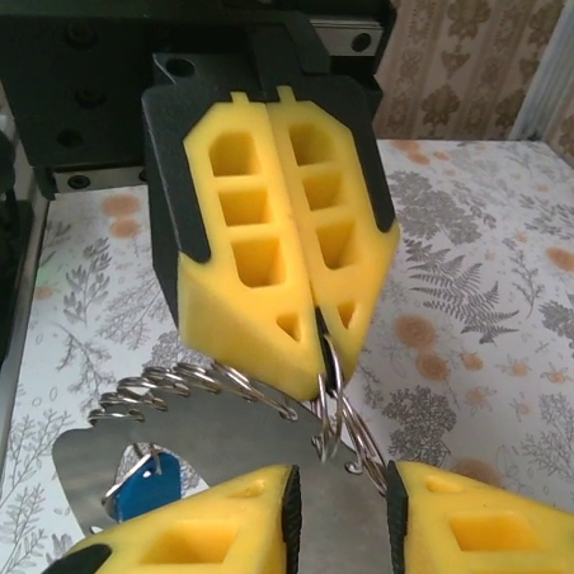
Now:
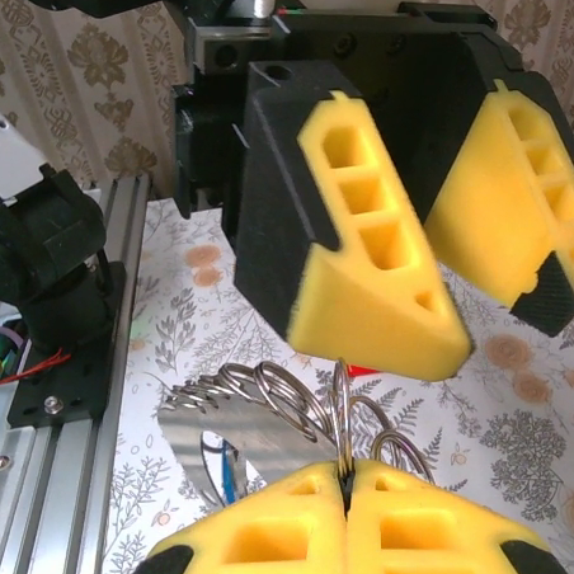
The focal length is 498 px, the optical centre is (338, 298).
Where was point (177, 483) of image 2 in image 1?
hidden
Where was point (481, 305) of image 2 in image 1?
[396, 285]
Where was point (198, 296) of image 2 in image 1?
[114, 247]
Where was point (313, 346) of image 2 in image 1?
moved
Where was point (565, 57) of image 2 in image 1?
[498, 56]
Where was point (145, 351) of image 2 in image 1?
[52, 300]
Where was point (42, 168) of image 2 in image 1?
out of view
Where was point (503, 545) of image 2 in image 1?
on the gripper
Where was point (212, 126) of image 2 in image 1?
moved
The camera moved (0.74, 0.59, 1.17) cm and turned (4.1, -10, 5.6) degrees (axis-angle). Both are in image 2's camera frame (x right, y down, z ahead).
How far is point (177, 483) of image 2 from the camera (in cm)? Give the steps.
Match in image 1: hidden, so can't triangulate
Depth ≈ 34.1 cm
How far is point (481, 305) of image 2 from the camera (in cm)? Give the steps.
Match in image 1: (396, 285)
Lens distortion: small
With the camera's turn undone = (396, 285) rotated by (-4.1, 10, -5.6) degrees = (487, 311)
Shift in x = 487 − 481 = 6 px, too small to triangulate
Depth ≈ 46.9 cm
